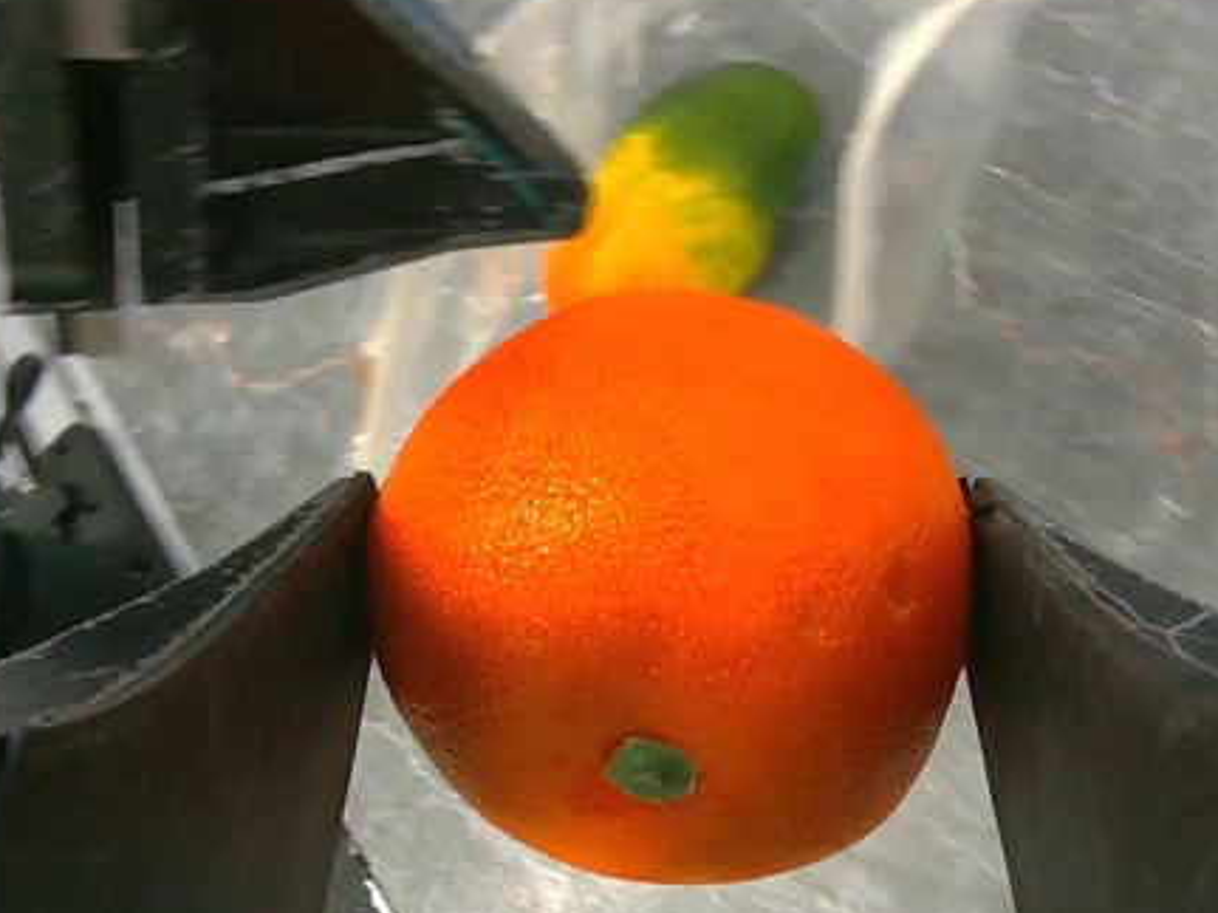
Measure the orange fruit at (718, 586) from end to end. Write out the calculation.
Physical span ≈ 6.7 cm
Endpoints: (374, 586), (967, 586)
Span in pixels = 967 − 374 = 593 px
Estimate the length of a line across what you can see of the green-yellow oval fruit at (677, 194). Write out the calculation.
Physical span ≈ 6.1 cm
Endpoints: (609, 155), (770, 249)
Span in pixels = √((770 − 609)² + (249 − 155)²) = 186 px
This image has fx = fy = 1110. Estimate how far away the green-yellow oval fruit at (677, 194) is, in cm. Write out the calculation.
Depth = focal length × physical span / span in pixels = 1110 × 6.1 / 186 = 36.4 cm
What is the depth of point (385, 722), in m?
0.409
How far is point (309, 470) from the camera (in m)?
0.459
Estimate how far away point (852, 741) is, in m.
0.115
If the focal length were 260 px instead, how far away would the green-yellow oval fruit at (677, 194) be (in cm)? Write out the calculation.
Depth = focal length × physical span / span in pixels = 260 × 6.1 / 186 = 8.5 cm
